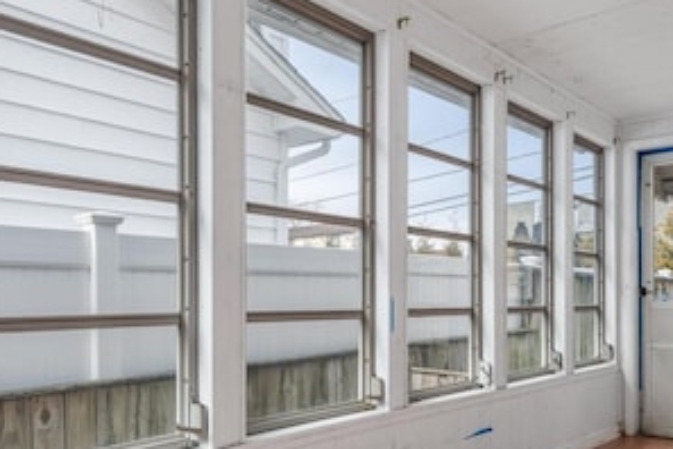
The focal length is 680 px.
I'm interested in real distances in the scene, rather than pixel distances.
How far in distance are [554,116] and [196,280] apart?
349cm

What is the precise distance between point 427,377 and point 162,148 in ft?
6.60

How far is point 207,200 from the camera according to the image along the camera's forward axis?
2539 mm

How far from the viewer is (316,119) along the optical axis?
3200 millimetres

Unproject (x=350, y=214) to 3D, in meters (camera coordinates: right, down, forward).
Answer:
(0.06, -0.04, 3.37)

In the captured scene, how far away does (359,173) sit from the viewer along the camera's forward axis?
3.45m

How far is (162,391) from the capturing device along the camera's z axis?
8.00ft

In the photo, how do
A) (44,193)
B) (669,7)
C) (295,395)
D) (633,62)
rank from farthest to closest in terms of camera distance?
1. (633,62)
2. (669,7)
3. (295,395)
4. (44,193)

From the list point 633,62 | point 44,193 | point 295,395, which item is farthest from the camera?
point 633,62

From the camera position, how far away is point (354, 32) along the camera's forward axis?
349cm

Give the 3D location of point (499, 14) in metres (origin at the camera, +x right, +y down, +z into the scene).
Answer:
(0.90, -1.14, 3.97)

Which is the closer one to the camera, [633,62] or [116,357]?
[116,357]

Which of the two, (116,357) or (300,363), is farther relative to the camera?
(300,363)

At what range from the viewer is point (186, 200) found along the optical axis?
2.54 metres

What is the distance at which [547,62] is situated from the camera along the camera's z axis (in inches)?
186

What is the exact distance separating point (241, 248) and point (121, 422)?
78 cm

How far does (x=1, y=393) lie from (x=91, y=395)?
0.30 m

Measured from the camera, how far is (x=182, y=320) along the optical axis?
8.19 feet

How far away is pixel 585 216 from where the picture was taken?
226 inches

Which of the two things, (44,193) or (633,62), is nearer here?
(44,193)

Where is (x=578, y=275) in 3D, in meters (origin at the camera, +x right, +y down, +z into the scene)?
(1.94, 0.43, 5.56)

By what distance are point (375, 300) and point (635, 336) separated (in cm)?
352

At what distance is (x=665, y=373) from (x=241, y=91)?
191 inches
